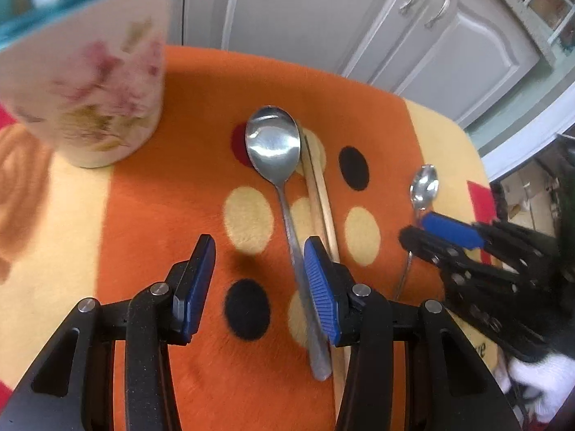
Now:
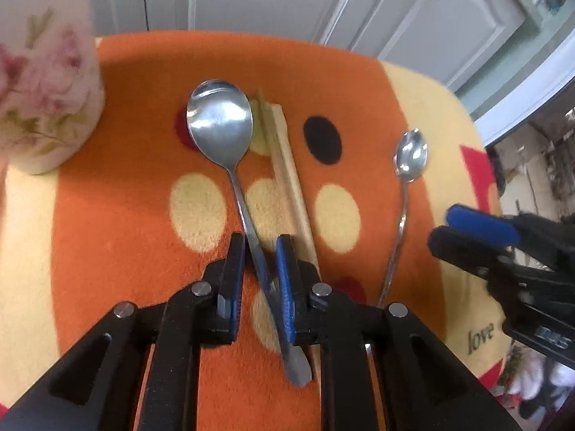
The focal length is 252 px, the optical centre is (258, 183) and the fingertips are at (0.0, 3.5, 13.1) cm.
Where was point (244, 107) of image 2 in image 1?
[294, 133]
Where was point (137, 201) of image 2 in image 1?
[191, 204]
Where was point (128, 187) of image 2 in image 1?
[182, 191]
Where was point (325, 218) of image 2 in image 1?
[352, 236]
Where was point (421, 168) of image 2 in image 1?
[432, 199]
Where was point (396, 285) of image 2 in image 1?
[405, 295]
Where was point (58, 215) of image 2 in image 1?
[110, 209]
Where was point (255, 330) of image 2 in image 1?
[289, 328]
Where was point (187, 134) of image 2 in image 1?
[243, 151]
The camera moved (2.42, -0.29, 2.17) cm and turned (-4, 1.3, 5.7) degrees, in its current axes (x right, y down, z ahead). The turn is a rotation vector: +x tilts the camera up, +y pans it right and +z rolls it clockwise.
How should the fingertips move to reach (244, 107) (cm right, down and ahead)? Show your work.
Match in image 1: (294, 133)
Lens distortion: small
Corrected for the turn = (294, 133) rotated by (4, -1.3, -5.7) degrees = (283, 112)
Disparity in x = 283 - 244 = 39 px
Pixels from centre = 283 - 258 = 25 px
Depth = (focal length × move right - pixels from centre × move ahead) / disparity = (252 × 2.42 - 25 × 2.17) / 39 = (609.84 - 54.25) / 39 = 555.59 / 39 = 14.2 cm
Right of the camera ≈ -0.8 cm
Down from the camera ≈ -4.5 cm
Offset = (right, down, depth) - fingertips = (-0.8, -4.5, 14.2) - (0.0, 3.5, 13.1) = (-0.8, -8.0, 1.1) cm
Would closing now pinch that exact spot? no
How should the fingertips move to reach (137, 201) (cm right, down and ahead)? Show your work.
Match in image 1: (191, 204)
Lens distortion: too large to triangulate
Depth ≈ 12.5 cm
Right of the camera ≈ -6.5 cm
Down from the camera ≈ 0.9 cm
Offset = (right, down, depth) - fingertips = (-6.5, 0.9, 12.5) - (0.0, 3.5, 13.1) = (-6.5, -2.6, -0.6) cm
Would closing now pinch that exact spot? no
